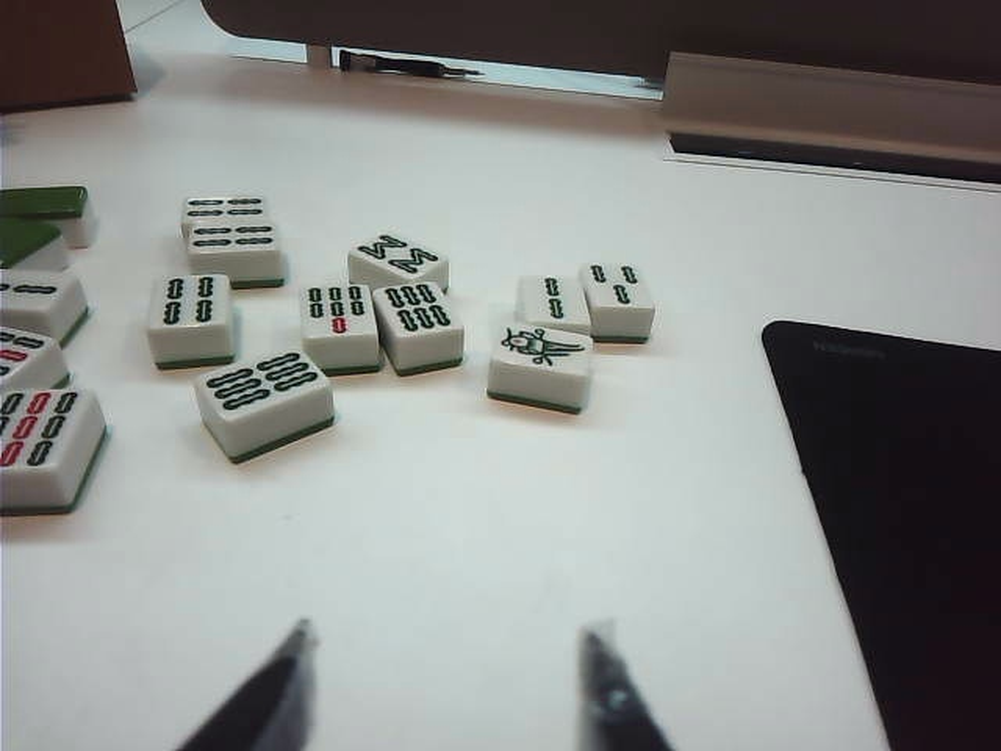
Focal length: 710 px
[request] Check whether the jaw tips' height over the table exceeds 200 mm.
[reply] no
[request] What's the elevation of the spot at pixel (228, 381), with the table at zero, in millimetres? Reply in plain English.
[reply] Its height is 23 mm.
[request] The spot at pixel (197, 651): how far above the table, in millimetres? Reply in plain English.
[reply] It's 0 mm up.
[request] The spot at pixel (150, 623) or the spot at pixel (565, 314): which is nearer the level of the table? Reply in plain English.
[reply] It's the spot at pixel (150, 623).
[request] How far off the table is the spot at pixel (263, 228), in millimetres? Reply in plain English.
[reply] Its height is 22 mm.
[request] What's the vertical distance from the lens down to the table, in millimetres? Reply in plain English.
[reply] The camera is at 203 mm.
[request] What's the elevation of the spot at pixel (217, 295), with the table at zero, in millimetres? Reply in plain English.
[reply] Its height is 22 mm.
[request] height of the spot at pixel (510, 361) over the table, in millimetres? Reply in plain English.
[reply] It's 20 mm up.
